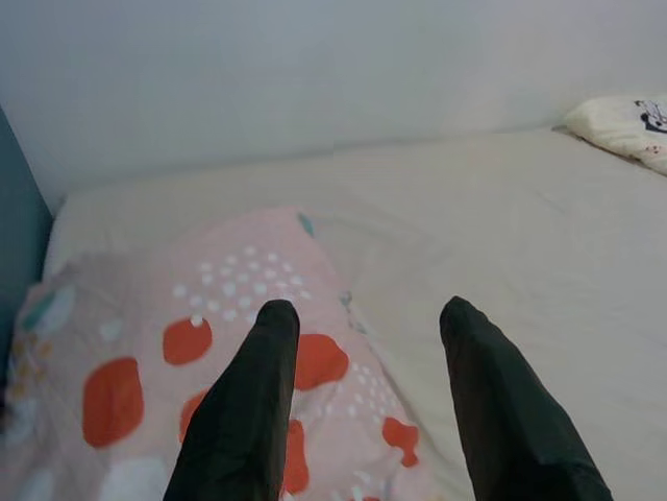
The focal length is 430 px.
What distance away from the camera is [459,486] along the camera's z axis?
0.42 metres

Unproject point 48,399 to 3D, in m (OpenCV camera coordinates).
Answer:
(-0.227, 0.117, 0.334)

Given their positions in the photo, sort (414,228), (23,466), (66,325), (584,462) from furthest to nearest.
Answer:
(414,228) > (66,325) > (23,466) > (584,462)

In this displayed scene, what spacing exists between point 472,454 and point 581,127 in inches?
48.17

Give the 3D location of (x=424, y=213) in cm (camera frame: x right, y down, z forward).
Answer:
(16.3, -6.9, 78.7)

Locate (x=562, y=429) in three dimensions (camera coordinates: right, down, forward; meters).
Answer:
(0.035, 0.028, 0.065)

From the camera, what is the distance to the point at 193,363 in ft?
1.13

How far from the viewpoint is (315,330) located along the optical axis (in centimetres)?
39.1

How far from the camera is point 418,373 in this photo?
1.685 ft

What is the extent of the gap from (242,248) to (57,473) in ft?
0.81

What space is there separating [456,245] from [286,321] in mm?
663

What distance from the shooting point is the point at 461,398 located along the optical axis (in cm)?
8.8

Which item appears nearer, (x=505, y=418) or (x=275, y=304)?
(x=505, y=418)

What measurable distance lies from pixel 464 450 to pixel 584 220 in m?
0.86

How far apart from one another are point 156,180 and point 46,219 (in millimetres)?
194

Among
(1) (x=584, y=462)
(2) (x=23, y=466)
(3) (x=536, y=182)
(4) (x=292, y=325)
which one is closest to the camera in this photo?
(1) (x=584, y=462)

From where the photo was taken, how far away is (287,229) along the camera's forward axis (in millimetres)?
514

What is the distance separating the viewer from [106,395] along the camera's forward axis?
32.5 cm

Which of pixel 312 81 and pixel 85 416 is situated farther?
pixel 312 81

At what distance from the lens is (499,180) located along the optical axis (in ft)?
2.92

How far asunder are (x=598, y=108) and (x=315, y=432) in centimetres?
115.6

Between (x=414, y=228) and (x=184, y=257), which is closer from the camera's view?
(x=184, y=257)

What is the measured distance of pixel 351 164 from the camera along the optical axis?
0.89 m
